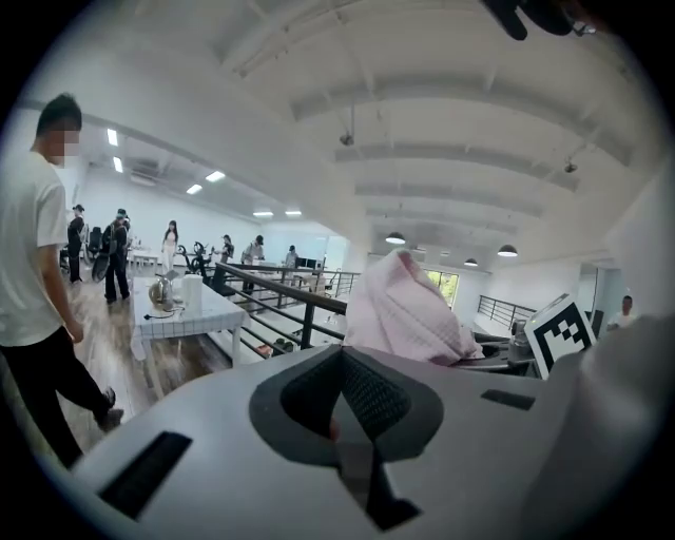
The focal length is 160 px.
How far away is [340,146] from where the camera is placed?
113.98 inches

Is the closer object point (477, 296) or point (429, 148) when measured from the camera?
point (429, 148)

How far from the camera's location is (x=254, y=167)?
1.806 metres

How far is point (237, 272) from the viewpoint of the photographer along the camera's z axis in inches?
59.49

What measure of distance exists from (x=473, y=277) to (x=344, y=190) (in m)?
6.453

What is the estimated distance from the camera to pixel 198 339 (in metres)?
1.548

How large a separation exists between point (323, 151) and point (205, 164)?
8.023 ft

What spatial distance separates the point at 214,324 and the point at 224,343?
3.102 ft

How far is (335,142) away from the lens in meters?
2.775

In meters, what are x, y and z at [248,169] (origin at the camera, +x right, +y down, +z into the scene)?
(-1.202, -1.310, 1.736)

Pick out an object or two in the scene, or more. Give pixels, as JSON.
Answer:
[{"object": "pink garment", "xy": [406, 317]}]

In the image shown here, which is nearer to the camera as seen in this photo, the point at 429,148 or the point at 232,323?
the point at 232,323

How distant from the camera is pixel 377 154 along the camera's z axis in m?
2.923

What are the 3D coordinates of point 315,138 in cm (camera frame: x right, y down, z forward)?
(-46.0, -254.9, 260.2)

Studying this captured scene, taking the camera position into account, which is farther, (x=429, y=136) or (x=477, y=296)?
(x=477, y=296)

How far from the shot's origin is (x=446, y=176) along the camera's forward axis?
3.127 metres

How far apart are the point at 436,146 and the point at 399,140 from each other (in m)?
0.743

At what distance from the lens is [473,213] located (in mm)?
3933
